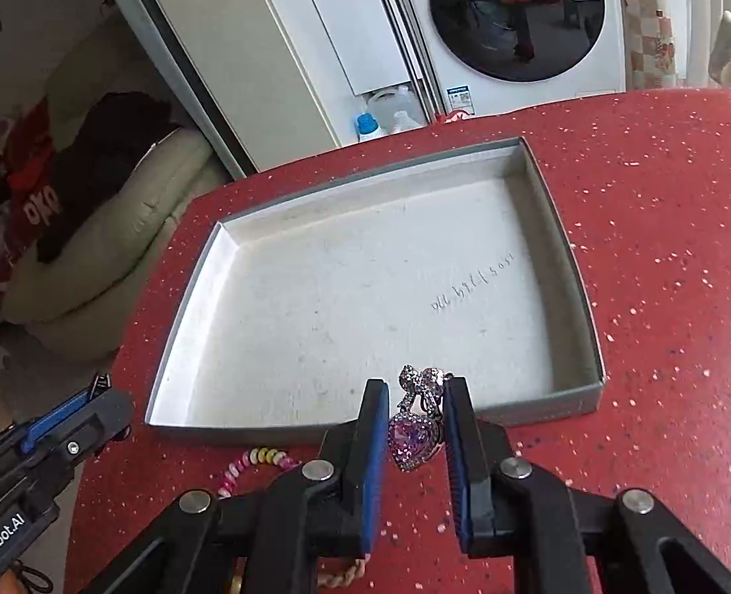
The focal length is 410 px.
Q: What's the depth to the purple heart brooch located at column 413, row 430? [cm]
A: Close to 11.1 cm.
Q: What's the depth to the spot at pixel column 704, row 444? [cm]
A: Close to 14.0 cm.
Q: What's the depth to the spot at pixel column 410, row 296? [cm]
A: Close to 27.0 cm.
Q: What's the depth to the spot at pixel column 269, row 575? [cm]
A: Close to 4.9 cm.
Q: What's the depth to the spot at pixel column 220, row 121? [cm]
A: Close to 97.9 cm.
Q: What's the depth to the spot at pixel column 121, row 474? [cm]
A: Close to 28.4 cm.
